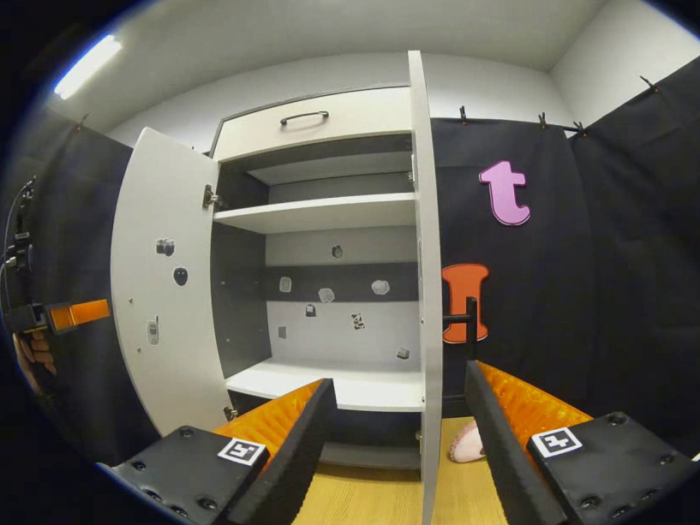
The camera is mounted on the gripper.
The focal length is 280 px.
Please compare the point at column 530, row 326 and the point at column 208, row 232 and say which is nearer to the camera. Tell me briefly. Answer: the point at column 208, row 232
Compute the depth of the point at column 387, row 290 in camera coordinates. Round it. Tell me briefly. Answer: It's about 66 cm away.
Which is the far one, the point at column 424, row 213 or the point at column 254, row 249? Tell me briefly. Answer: The point at column 254, row 249 sits farther back.
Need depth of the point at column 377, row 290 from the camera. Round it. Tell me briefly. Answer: 67 cm, roughly.
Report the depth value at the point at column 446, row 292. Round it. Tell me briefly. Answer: It's 74 cm away.
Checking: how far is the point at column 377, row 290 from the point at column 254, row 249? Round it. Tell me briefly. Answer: I'd say 34 cm.
